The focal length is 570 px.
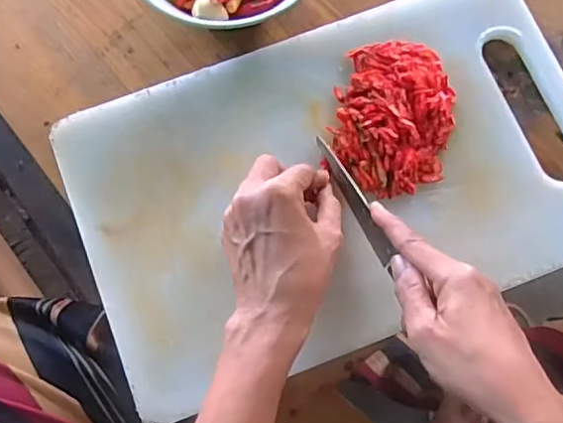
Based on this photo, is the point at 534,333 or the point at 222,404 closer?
the point at 222,404

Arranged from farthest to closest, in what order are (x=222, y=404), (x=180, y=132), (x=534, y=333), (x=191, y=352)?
(x=534, y=333)
(x=180, y=132)
(x=191, y=352)
(x=222, y=404)

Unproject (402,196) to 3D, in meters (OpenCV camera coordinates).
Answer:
(0.091, -0.010, 0.435)

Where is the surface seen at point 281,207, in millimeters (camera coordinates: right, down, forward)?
(-1, -2, 352)

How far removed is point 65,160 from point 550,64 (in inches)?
15.29

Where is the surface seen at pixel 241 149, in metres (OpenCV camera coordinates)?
(-0.032, -0.047, 0.445)

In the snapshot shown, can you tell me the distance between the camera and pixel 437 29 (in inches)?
18.57

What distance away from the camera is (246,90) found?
0.455 metres

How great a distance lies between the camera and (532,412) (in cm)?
29.5

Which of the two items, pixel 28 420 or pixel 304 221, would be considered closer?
pixel 304 221

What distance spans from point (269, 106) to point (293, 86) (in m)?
0.026

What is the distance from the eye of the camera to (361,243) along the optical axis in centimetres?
42.2

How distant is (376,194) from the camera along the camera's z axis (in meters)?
0.432

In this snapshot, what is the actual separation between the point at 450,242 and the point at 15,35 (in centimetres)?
38.9

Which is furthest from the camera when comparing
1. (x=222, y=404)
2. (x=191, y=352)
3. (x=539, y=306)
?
(x=539, y=306)

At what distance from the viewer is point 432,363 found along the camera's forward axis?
32.6 cm

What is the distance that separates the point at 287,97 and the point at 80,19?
0.620ft

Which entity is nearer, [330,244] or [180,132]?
[330,244]

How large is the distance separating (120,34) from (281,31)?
0.135 meters

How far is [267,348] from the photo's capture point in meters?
0.335

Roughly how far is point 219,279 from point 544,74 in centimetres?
30.6

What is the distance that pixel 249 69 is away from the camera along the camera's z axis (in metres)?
0.460

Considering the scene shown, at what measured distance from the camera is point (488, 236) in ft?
1.389
